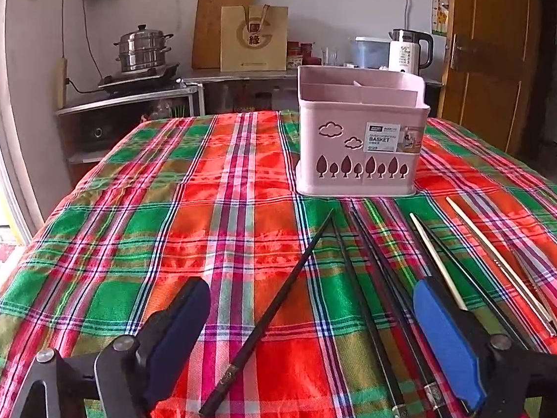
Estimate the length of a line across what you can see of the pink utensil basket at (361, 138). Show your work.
True span ~ 14.0 cm
Edges: (299, 131), (424, 133)
Apparent span = sqrt((424 - 299)**2 + (133 - 131)**2) = 125 px
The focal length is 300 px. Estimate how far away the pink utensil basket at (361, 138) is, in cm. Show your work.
Distance = focal length * true span / apparent span = 300 * 14.0 / 125 = 33.6 cm
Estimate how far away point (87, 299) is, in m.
0.187
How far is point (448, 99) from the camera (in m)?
1.365
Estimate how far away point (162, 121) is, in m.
0.598
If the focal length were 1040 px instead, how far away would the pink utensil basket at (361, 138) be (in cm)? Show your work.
Distance = focal length * true span / apparent span = 1040 * 14.0 / 125 = 116.5 cm
